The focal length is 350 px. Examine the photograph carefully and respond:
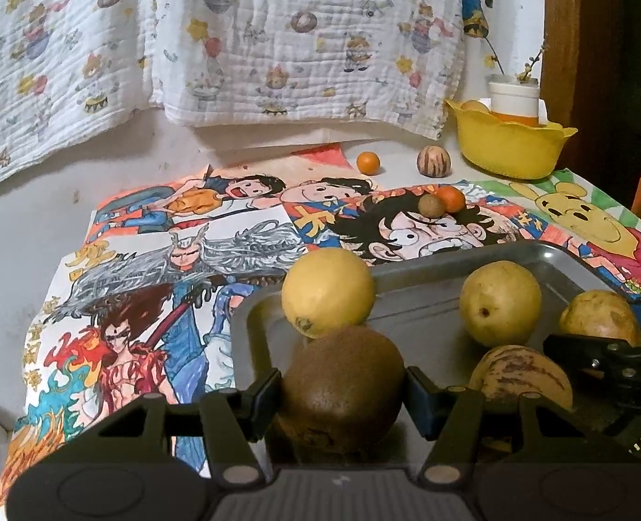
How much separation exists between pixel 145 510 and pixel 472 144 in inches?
21.82

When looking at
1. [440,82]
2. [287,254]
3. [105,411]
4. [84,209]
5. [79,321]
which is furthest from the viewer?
[440,82]

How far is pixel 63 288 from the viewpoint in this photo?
248 millimetres

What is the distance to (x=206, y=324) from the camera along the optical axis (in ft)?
0.730

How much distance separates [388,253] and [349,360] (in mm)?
180

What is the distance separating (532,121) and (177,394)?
1.834ft

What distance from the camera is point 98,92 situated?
329 mm

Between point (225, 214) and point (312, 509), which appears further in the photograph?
point (225, 214)

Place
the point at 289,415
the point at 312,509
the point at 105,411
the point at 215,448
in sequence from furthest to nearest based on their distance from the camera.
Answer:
the point at 105,411
the point at 289,415
the point at 215,448
the point at 312,509

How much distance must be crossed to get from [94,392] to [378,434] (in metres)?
0.177

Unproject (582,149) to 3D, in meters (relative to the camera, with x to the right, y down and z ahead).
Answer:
(0.503, -0.234, 0.500)

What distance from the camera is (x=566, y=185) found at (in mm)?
455

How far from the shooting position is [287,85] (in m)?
0.426

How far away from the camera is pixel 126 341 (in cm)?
20.4

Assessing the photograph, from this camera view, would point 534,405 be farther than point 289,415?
No

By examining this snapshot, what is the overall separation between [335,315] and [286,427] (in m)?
0.071

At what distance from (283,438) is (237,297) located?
0.119 meters

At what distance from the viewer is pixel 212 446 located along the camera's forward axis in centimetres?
6.7

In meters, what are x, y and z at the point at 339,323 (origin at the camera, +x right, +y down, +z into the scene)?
(0.010, 0.035, 0.188)

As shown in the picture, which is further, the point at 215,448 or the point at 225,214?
the point at 225,214

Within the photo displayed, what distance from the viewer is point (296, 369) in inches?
5.48

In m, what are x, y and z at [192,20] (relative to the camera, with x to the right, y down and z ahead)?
(-0.152, -0.282, 0.307)

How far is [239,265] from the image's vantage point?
28.7cm
